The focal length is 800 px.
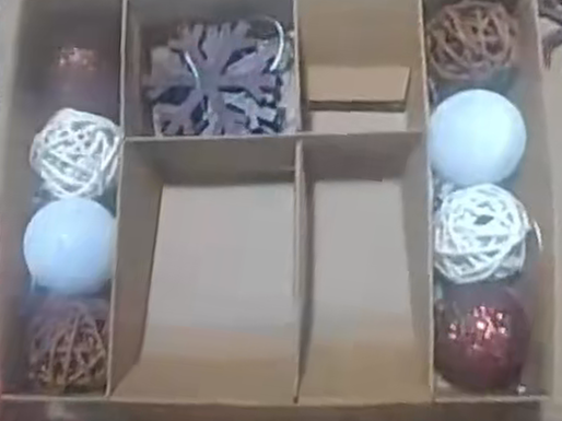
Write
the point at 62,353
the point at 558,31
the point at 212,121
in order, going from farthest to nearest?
1. the point at 558,31
2. the point at 212,121
3. the point at 62,353

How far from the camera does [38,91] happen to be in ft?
1.067

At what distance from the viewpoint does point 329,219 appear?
0.345m

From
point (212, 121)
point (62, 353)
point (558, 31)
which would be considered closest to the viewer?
point (62, 353)

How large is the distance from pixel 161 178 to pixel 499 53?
14.5cm

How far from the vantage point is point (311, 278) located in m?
0.341

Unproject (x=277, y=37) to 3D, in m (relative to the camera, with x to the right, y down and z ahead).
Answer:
(-0.002, -0.073, 0.340)

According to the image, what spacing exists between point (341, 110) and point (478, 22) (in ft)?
0.231

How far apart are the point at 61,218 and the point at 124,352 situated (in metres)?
0.060

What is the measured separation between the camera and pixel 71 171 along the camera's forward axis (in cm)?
32.1

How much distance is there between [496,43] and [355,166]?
0.251ft

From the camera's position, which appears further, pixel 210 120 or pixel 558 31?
pixel 558 31

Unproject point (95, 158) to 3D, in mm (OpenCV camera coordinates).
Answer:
(-75, -21, 323)

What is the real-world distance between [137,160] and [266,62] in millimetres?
69

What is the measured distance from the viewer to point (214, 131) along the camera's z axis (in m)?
0.335

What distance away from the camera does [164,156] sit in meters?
0.328

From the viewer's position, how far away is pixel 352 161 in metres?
0.347

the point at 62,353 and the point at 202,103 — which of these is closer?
the point at 62,353

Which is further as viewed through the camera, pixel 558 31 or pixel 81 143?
pixel 558 31

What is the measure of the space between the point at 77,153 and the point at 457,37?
0.518 feet

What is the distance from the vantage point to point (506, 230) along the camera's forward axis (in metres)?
0.304

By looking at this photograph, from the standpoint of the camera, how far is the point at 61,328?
0.310 meters

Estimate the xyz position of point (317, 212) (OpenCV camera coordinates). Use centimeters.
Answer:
(1.6, 0.1, 34.7)
